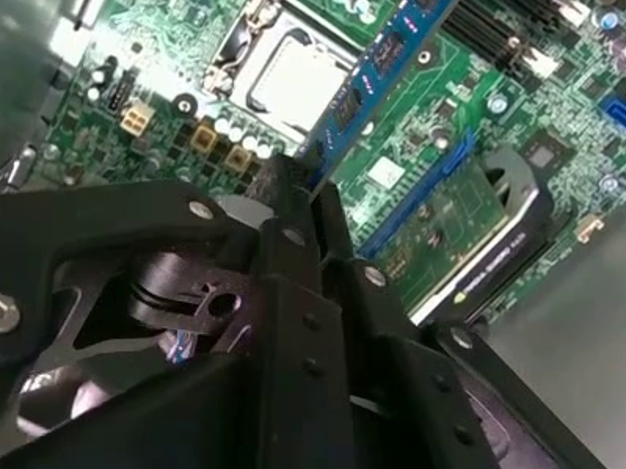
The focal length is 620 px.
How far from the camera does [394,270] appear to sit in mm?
276

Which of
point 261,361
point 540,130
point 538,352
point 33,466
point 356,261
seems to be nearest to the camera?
point 33,466

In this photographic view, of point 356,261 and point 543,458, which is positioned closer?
point 543,458

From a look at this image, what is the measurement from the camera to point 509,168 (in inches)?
9.74

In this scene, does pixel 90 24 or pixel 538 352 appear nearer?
pixel 90 24

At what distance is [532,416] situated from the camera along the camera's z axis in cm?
11.2

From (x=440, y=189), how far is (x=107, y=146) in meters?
0.154

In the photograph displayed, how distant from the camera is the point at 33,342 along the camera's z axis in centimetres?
7.0

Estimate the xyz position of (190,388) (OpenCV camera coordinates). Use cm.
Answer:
(-1.6, 2.0, 8.0)

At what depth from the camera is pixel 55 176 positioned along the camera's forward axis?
0.294 metres

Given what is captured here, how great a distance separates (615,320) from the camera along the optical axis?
27.6cm

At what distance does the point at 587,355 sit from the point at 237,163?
0.174 meters

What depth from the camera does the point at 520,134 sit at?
28.4 cm

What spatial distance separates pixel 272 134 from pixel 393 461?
21.1cm

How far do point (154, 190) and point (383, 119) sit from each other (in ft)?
0.607

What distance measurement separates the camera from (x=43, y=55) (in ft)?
0.786

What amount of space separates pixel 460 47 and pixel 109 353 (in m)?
0.213

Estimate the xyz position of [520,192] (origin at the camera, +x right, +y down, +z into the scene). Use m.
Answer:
(0.074, -0.015, 0.231)

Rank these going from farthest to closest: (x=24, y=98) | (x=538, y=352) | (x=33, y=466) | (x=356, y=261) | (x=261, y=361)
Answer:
1. (x=538, y=352)
2. (x=24, y=98)
3. (x=356, y=261)
4. (x=261, y=361)
5. (x=33, y=466)

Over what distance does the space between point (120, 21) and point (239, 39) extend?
52 millimetres

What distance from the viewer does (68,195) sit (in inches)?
3.83

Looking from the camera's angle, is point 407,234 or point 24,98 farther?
point 407,234

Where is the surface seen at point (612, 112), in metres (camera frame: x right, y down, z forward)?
(0.125, -0.051, 0.272)
